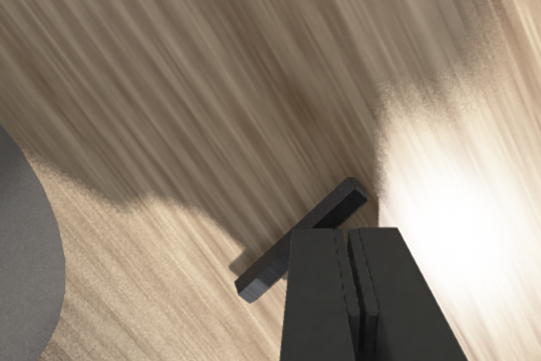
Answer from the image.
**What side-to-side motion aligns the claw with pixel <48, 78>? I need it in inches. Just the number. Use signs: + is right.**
-2.2

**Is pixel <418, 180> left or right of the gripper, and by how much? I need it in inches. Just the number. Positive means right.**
0.6

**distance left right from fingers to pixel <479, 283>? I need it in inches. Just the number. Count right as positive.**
1.2

